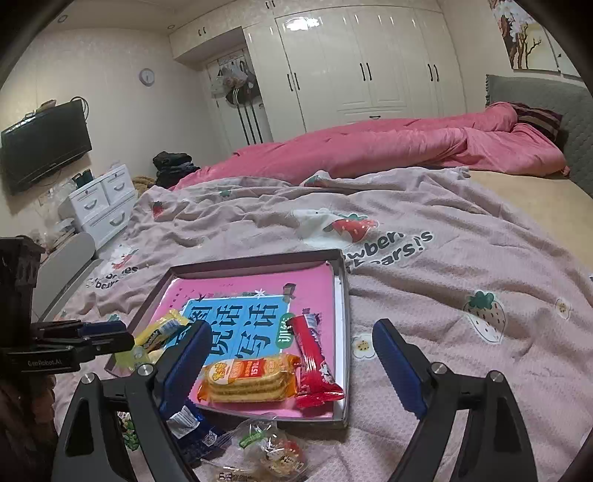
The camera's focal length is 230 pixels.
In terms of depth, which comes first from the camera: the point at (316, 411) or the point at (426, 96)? point at (316, 411)
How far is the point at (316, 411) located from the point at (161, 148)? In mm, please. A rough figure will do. 2619
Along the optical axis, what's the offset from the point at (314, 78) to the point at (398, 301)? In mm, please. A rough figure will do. -1631
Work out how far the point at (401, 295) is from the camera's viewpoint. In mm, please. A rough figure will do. 239
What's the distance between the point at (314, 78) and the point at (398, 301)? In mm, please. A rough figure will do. 2581
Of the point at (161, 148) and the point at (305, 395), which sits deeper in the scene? point at (161, 148)
